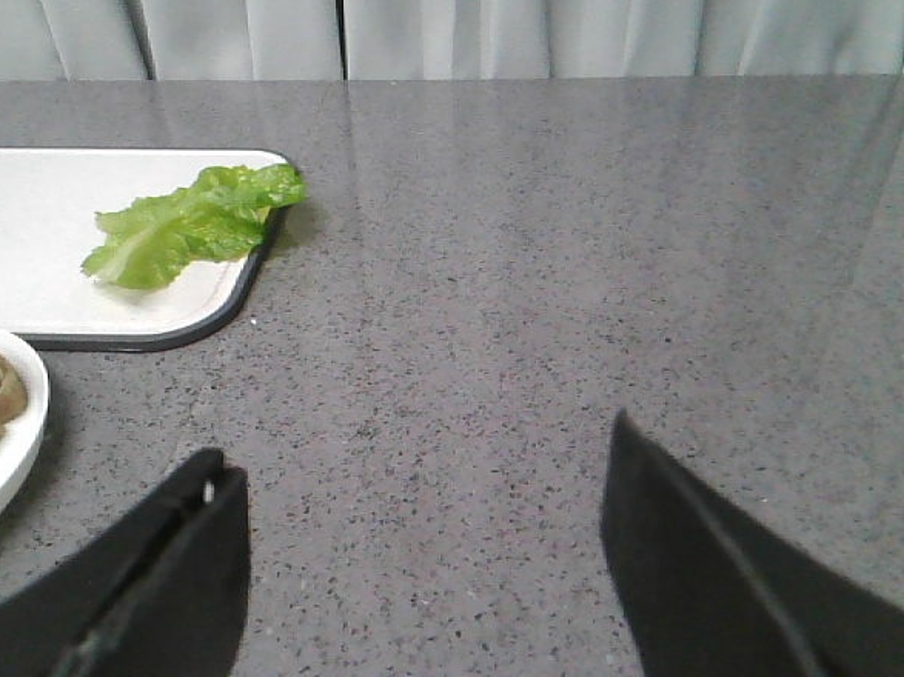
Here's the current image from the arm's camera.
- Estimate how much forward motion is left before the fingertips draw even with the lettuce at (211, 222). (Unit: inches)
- That'd be 14.4 in.
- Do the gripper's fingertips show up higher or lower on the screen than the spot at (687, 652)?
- In the frame, the gripper's fingertips appear higher than the spot at (687, 652).
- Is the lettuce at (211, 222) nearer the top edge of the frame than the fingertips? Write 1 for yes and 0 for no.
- 1.
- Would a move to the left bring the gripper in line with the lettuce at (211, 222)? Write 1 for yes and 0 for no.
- 1
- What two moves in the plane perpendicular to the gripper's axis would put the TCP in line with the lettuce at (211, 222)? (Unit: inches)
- Move the gripper 5.1 in left and 2.2 in down.
